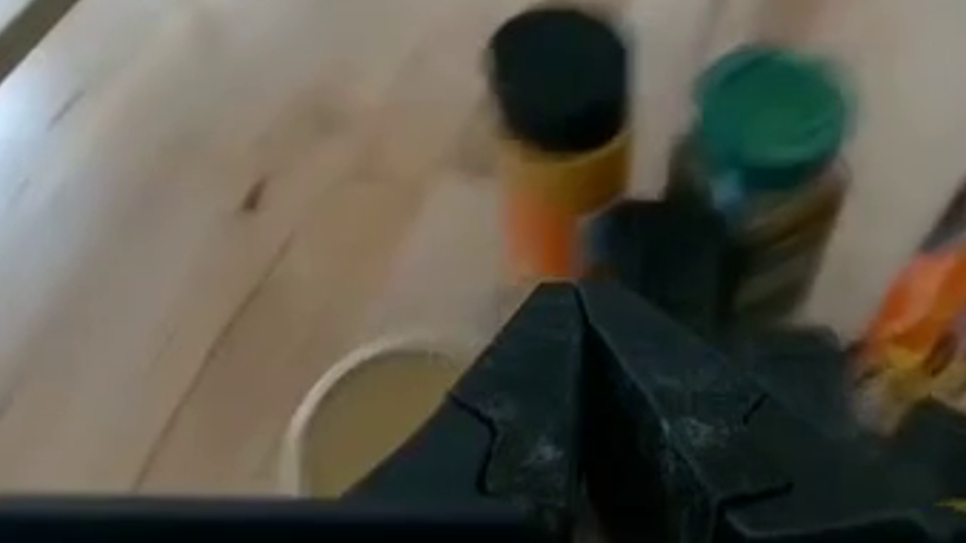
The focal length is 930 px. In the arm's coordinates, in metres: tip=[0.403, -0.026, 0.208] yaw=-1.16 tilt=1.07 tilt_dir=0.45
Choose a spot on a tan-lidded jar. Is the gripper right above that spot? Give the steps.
Tan-lidded jar: at (375, 410)
Where the gripper would land: below the picture
Offset right in the picture: about -0.044 m
Offset up in the picture: about 0.040 m
Picture right, in the arm's axes = (cos(yaw), sin(yaw)) = (cos(-1.16), sin(-1.16)) = (0.399, -0.917)
Picture up, in the arm's axes = (-sin(yaw), cos(yaw)) = (0.917, 0.399)
Move = offset right * picture right + offset up * picture up = -0.044 * (0.399, -0.917) + 0.040 * (0.917, 0.399) = (0.019, 0.056) m
Goal = tip + move = (0.403, -0.026) + (0.019, 0.056) = (0.422, 0.030) m
Length of the move = sqrt(0.019^2 + 0.056^2) = 0.059 m
Lined up (within 0.02 m)? 0.059 >= 0.02, so no
